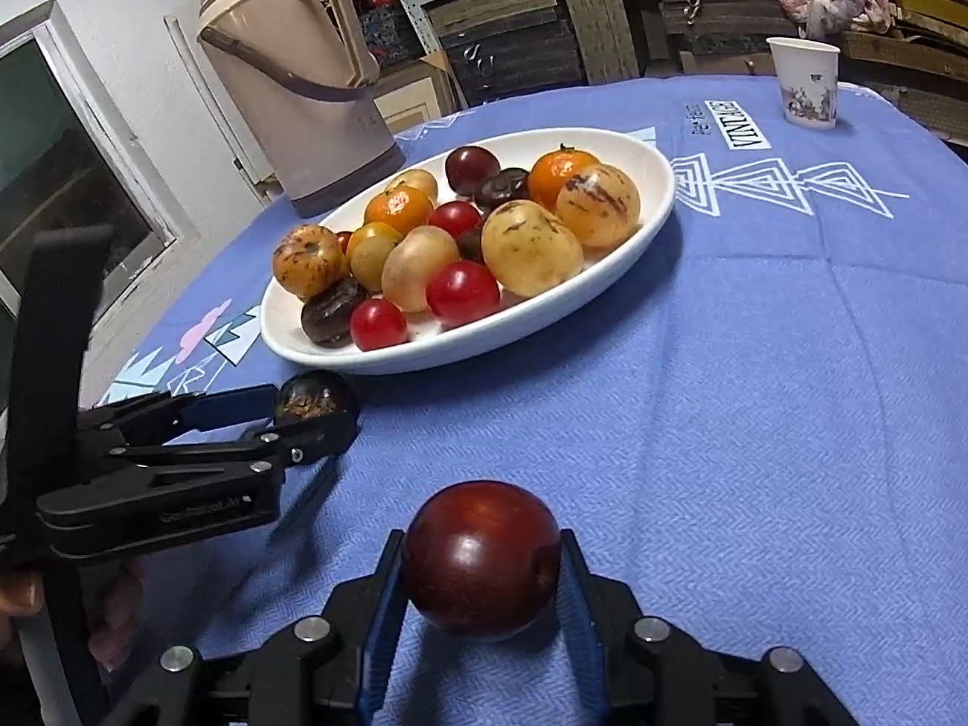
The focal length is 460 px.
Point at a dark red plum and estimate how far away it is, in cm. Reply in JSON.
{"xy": [482, 558], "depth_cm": 10.2}
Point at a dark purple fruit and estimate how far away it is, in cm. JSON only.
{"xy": [315, 402], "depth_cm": 20.1}
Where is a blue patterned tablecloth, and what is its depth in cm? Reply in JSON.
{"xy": [821, 425], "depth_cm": 12.6}
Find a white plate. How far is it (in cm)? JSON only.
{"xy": [635, 237], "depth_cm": 16.4}
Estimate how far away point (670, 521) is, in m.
0.131
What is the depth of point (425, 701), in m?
0.120
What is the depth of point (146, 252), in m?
1.117
